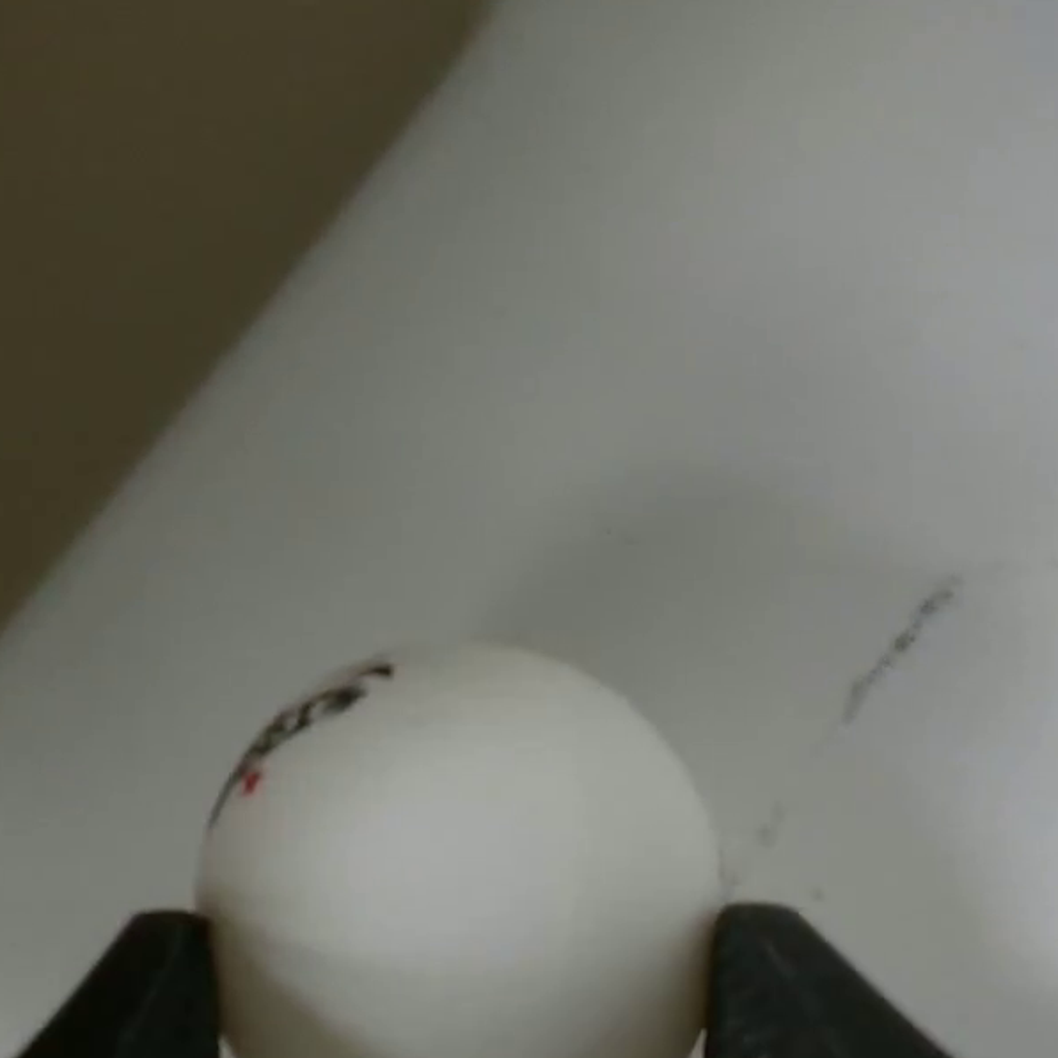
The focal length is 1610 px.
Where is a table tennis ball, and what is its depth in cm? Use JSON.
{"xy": [464, 851], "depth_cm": 10.8}
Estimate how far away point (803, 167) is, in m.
0.169
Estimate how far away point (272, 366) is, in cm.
17.7
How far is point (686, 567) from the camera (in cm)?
15.6
